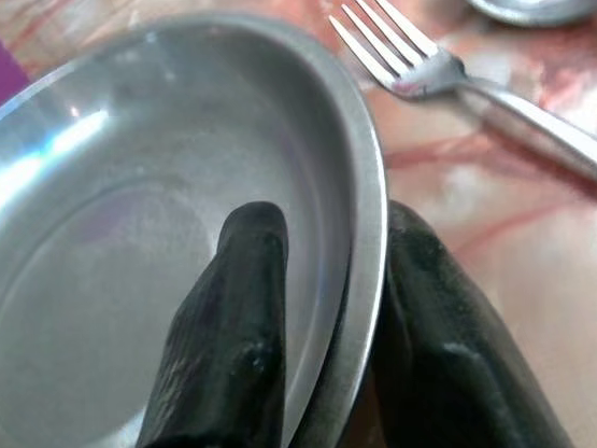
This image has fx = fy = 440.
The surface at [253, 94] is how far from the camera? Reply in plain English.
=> From where the picture was taken, the surface at [253, 94] is about 6 in away.
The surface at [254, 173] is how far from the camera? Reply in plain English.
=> From where the picture was taken, the surface at [254, 173] is about 6 in away.
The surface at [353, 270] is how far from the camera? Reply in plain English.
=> From where the picture was taken, the surface at [353, 270] is about 3 in away.
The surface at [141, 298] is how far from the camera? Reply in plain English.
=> From where the picture was taken, the surface at [141, 298] is about 5 in away.
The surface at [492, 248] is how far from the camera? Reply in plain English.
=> From where the picture was taken, the surface at [492, 248] is about 4 in away.
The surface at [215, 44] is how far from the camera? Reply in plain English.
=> From where the picture was taken, the surface at [215, 44] is about 6 in away.
